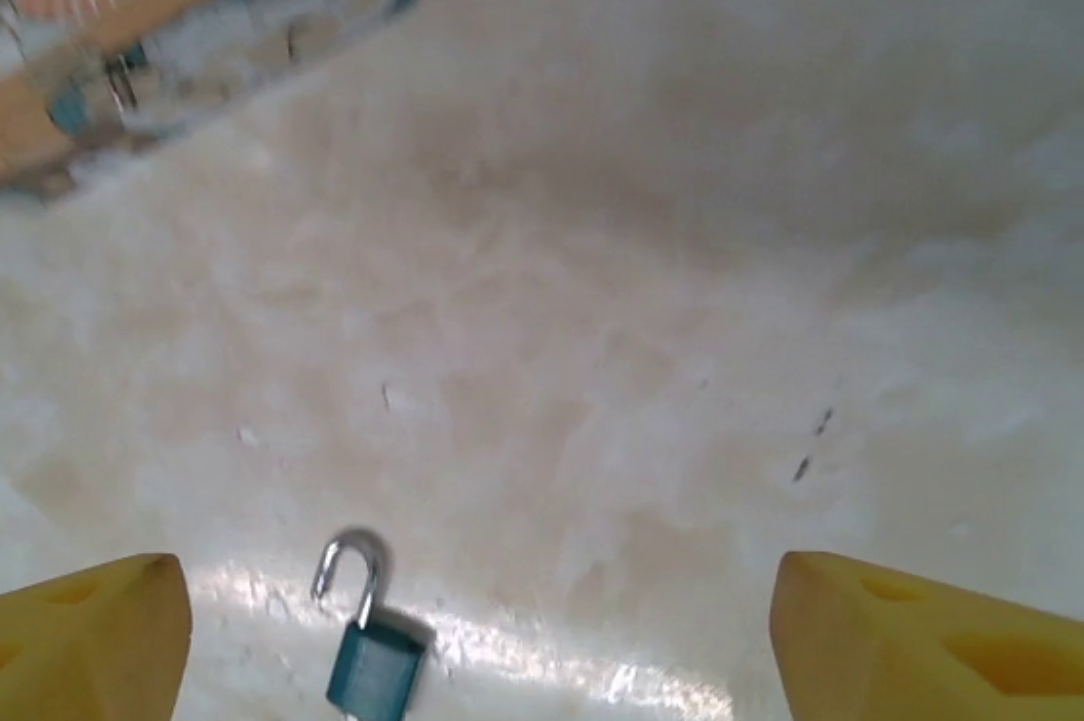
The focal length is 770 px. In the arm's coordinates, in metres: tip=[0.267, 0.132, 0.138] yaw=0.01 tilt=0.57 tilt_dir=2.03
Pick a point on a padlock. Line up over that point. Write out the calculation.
Padlock: at (375, 659)
Going straight down, the gripper lands at: (597, 452)
Gap right in the picture ~ -0.064 m
Gap up in the picture ~ -0.060 m
Picture right, in the arm's axes = (cos(yaw), sin(yaw)) = (cos(0.01), sin(0.01)) = (1.000, 0.010)
Picture up, in the arm's axes = (-sin(yaw), cos(yaw)) = (-0.010, 1.000)
Move = gap right * picture right + gap up * picture up = -0.064 * (1.000, 0.010) + (-0.060) * (-0.010, 1.000) = (-0.063, -0.061) m
Goal = tip + move = (0.267, 0.132) + (-0.063, -0.061) = (0.204, 0.071) m
Length of the move = sqrt((-0.063)**2 + (-0.061)**2) = 0.088 m
Lined up already (within 0.02 m)? 0.088 >= 0.02, so no
